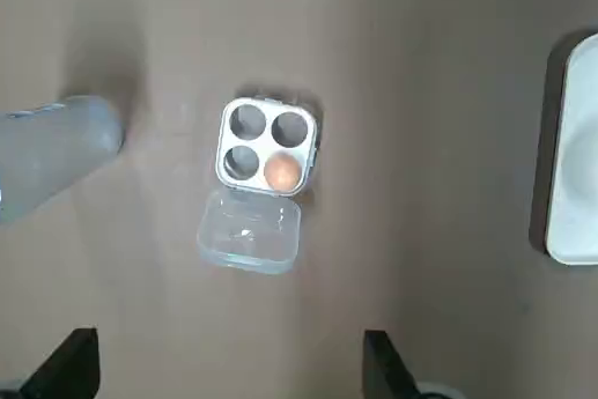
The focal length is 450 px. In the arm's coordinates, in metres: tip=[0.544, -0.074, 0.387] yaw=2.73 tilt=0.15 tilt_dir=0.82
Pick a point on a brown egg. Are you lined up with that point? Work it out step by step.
Brown egg: at (282, 170)
Spot straight below the gripper: (271, 151)
Offset right in the image ≈ 0.013 m
Offset up in the image ≈ -0.017 m
Image right, in the arm's axes = (cos(yaw), sin(yaw)) = (cos(2.73), sin(2.73)) = (-0.916, 0.400)
Image up, in the arm's axes = (-sin(yaw), cos(yaw)) = (-0.400, -0.916)
Move = offset right × image right + offset up × image up = 0.013 × (-0.916, 0.400) + (-0.017) × (-0.400, -0.916) = (-0.005, 0.021) m
Target = tip + move = (0.544, -0.074) + (-0.005, 0.021) = (0.539, -0.053) m
Distance to move = √((-0.005)² + 0.021²) = 0.022 m
Lined up (within 0.02 m)? 0.022 ≥ 0.02, so no
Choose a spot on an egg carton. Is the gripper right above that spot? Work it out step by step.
Egg carton: at (259, 127)
Spot straight below the gripper: (271, 151)
Offset right in the image ≈ -0.014 m
Offset up in the image ≈ 0.024 m
Image right, in the arm's axes = (cos(yaw), sin(yaw)) = (cos(2.73), sin(2.73)) = (-0.916, 0.400)
Image up, in the arm's axes = (-sin(yaw), cos(yaw)) = (-0.400, -0.916)
Move = offset right × image right + offset up × image up = -0.014 × (-0.916, 0.400) + 0.024 × (-0.400, -0.916) = (0.003, -0.028) m
Target = tip + move = (0.544, -0.074) + (0.003, -0.028) = (0.547, -0.102) m
Distance to move = √(0.003² + (-0.028)²) = 0.028 m
Lined up (within 0.02 m)? 0.028 ≥ 0.02, so no
